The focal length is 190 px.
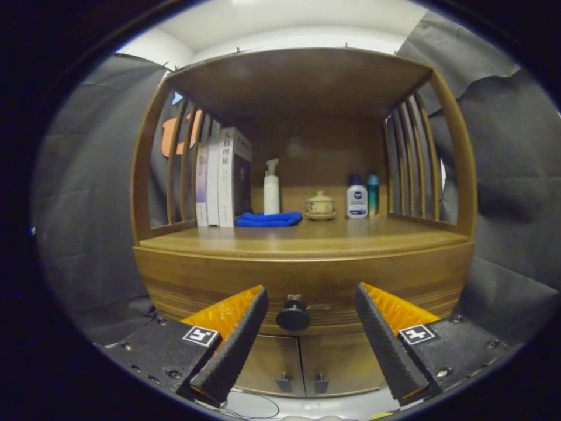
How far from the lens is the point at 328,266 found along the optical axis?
19.7cm

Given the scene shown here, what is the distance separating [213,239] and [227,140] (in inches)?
10.66

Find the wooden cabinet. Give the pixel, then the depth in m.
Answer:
(307, 275), 0.201 m

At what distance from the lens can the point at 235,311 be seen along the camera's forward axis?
0.348 ft

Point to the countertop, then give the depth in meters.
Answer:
(307, 237), 0.291 meters

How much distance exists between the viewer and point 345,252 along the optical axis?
20.3cm

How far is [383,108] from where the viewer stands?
1.315ft

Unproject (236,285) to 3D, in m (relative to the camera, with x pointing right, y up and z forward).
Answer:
(-0.058, -0.107, 0.216)

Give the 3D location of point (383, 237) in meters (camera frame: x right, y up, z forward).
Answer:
(0.151, -0.047, 0.248)

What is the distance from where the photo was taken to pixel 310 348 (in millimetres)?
206

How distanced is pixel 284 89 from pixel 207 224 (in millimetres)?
421

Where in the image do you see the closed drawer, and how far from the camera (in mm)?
(196, 283), 226 mm

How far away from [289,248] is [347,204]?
0.32 meters

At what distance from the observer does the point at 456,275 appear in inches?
6.48

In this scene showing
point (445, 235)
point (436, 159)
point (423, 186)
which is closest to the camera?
point (445, 235)

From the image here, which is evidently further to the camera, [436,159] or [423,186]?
[423,186]

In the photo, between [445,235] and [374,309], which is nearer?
[374,309]

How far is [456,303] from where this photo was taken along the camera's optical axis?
0.16 meters

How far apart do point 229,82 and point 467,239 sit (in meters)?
0.57

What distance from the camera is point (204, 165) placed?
16.95 inches
